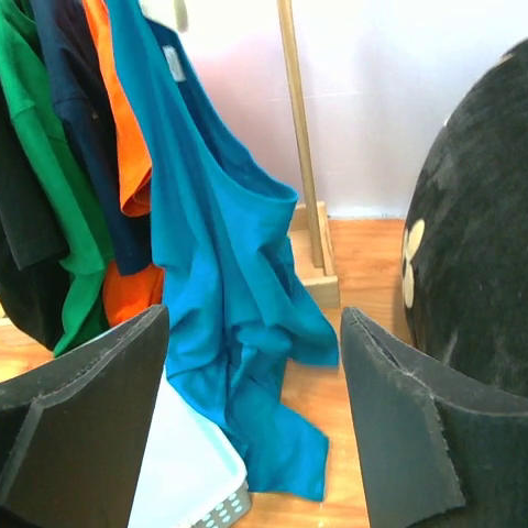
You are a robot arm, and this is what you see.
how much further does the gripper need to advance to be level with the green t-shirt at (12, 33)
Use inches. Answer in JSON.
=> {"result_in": 14.5}
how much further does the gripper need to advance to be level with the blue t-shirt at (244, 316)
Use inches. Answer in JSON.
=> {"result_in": 5.8}
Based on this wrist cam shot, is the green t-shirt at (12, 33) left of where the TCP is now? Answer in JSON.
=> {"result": true}
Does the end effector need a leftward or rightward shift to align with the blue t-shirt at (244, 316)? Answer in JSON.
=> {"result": "left"}
